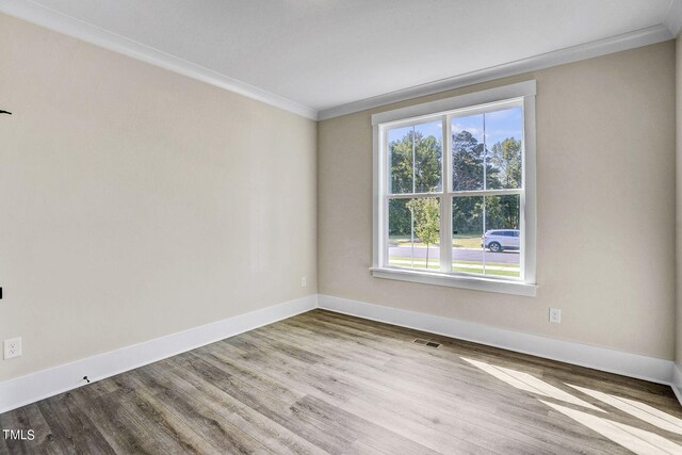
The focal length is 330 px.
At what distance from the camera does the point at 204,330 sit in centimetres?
320

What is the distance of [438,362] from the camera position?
279 cm

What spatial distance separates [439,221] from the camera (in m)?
3.55

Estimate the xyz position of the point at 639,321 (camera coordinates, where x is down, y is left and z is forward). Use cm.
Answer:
(72, -228, 253)

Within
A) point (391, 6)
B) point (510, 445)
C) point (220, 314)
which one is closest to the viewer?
point (510, 445)

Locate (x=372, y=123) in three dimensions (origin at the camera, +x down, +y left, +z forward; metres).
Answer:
(-1.24, -0.37, 3.95)

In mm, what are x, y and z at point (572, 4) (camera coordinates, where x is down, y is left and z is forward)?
(-1443, -1502, 2148)

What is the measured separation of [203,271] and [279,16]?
2271 millimetres

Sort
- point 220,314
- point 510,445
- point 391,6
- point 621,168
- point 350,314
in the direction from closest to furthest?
point 510,445, point 391,6, point 621,168, point 220,314, point 350,314

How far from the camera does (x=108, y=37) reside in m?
2.50

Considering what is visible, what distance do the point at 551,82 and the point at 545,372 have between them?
2410 mm

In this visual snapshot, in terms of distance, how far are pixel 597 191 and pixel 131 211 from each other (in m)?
3.76

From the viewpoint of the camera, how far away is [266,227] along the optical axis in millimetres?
3834

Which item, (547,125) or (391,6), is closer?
(391,6)

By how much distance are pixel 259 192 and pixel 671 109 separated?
3.60 meters

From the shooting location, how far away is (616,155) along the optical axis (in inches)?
102

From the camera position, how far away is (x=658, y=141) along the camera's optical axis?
245 cm

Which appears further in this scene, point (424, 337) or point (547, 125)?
point (424, 337)

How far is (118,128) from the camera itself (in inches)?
103

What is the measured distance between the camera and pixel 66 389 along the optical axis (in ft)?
7.62

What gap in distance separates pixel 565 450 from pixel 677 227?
71.1 inches

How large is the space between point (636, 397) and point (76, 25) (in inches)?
183

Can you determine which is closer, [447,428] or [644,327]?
[447,428]
